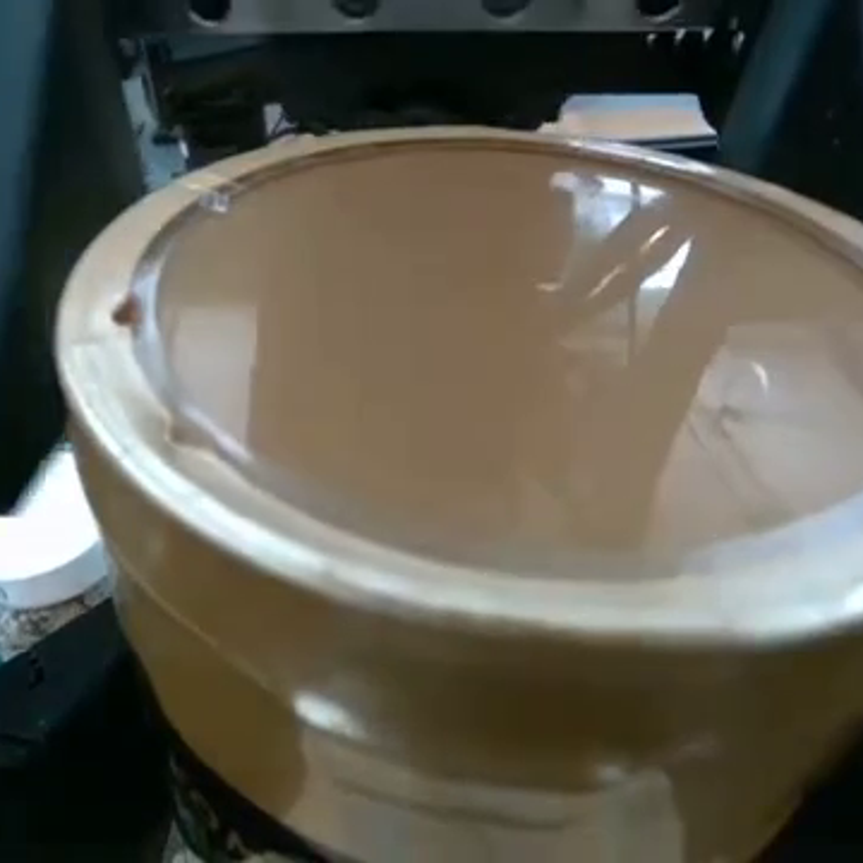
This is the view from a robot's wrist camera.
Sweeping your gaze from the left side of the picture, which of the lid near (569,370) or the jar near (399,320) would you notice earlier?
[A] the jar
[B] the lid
A
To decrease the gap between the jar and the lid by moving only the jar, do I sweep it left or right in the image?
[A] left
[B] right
B
